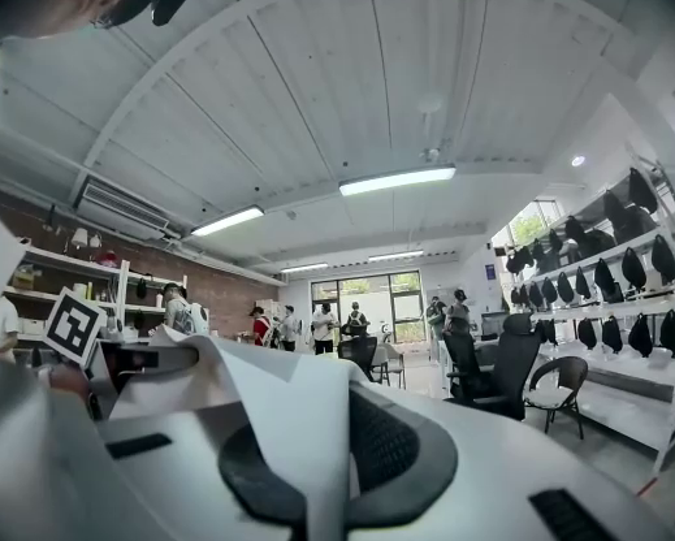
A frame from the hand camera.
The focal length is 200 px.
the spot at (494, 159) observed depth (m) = 1.8
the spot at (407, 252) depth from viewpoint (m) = 4.1
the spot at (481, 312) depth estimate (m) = 4.3
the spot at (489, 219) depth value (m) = 3.2
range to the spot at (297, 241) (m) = 4.0
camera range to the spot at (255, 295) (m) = 5.2
